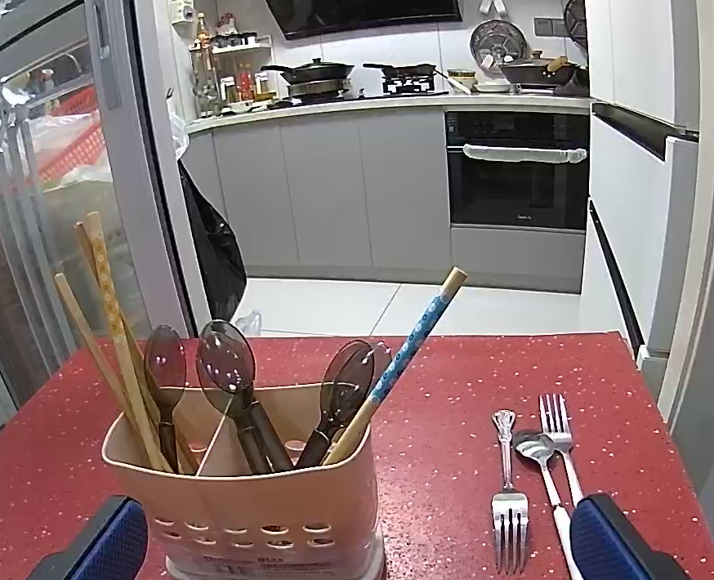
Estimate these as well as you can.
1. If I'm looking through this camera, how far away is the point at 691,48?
Around 39.8 cm
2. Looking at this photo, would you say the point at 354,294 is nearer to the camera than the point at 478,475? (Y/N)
N
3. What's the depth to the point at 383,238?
Around 206.3 cm
